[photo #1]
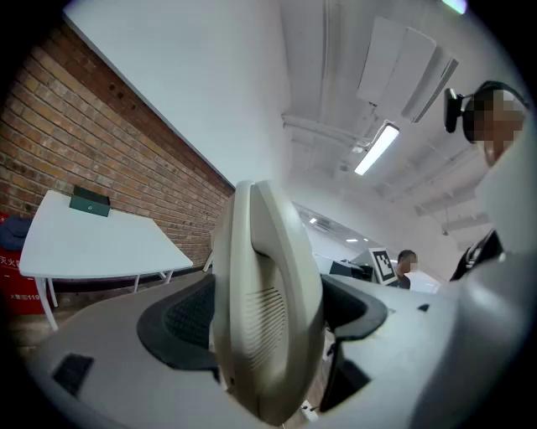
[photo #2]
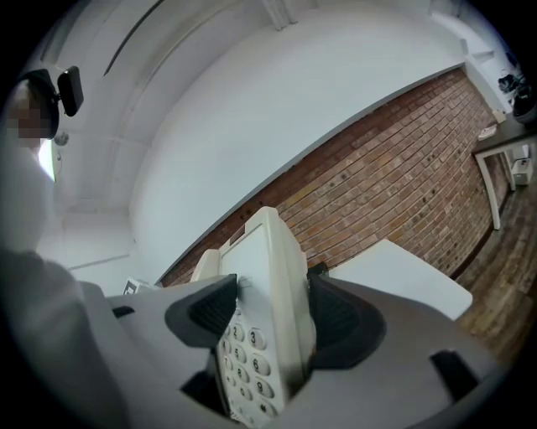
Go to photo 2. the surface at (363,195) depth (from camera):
0.6 m.
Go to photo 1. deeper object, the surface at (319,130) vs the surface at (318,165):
The surface at (318,165).
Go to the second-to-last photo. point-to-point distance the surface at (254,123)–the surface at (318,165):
2.3 m.
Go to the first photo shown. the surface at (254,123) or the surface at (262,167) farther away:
The surface at (262,167).
